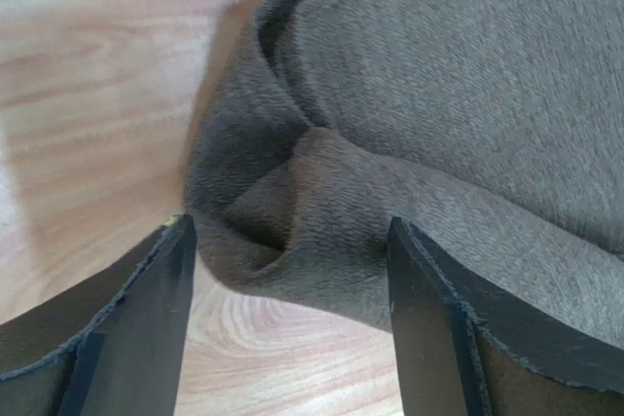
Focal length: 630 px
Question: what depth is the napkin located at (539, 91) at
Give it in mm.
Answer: 224 mm

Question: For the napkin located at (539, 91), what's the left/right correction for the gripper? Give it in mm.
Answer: 87 mm to the right

